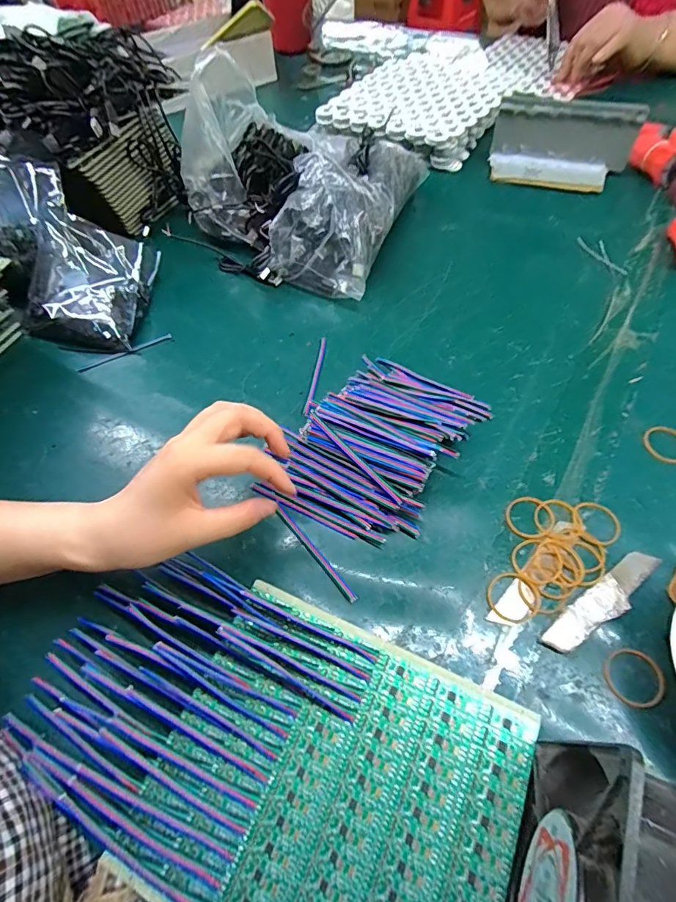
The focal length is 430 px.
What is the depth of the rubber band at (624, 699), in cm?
26.4
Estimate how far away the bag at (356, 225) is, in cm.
49.8
